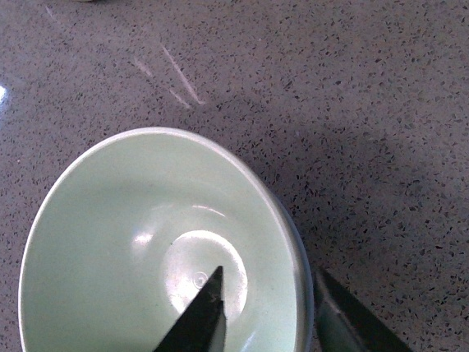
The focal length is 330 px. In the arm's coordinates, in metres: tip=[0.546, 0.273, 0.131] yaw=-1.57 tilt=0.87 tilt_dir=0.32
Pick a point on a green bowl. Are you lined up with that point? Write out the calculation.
Green bowl: at (157, 206)
Where the gripper would land, going straight down: (301, 285)
Gap right in the picture ≈ -0.068 m
Gap up in the picture ≈ 0.038 m
Picture right, in the arm's axes = (cos(yaw), sin(yaw)) = (cos(-1.57), sin(-1.57)) = (0.001, -1.000)
Picture up, in the arm's axes = (-sin(yaw), cos(yaw)) = (1.000, 0.001)
Move = gap right × picture right + gap up × picture up = -0.068 × (0.001, -1.000) + 0.038 × (1.000, 0.001) = (0.038, 0.068) m
Goal = tip + move = (0.546, 0.273) + (0.038, 0.068) = (0.584, 0.341) m
Distance to move = √(0.038² + 0.068²) = 0.078 m
Lined up (within 0.02 m)? 0.078 ≥ 0.02, so no
